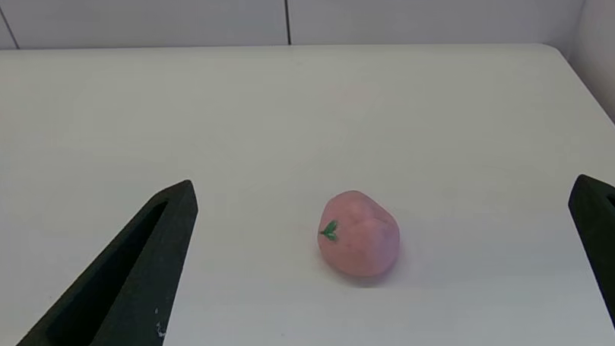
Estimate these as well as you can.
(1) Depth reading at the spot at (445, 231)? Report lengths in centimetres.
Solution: Relative to the camera, the spot at (445, 231) sits at a depth of 36.5 cm.
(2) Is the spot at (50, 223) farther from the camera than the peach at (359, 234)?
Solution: yes
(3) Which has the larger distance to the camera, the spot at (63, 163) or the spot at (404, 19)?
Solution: Between the spot at (404, 19) and the spot at (63, 163), the one that lies farther from the camera is the spot at (404, 19).
